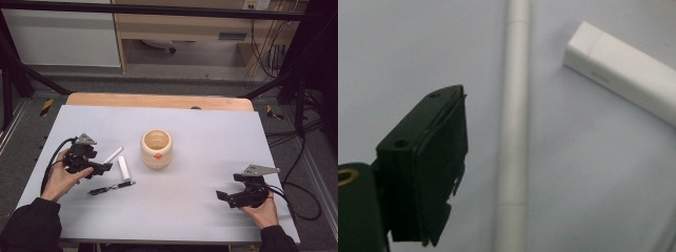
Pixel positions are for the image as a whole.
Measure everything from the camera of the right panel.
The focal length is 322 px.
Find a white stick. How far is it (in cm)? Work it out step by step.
Location: (516, 109)
Edges: (502, 121), (527, 123)
Size in the image = √((527 − 502)² + (123 − 121)²) = 25 px
True size ≈ 1.2 cm
Distance from the camera = focal length × true size ÷ size in the image = 322 × 1.2 ÷ 25 = 15.5 cm
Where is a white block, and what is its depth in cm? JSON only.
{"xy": [628, 73], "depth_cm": 15.2}
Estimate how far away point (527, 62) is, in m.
0.17
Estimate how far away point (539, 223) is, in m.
0.14
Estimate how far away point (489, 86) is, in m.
0.17
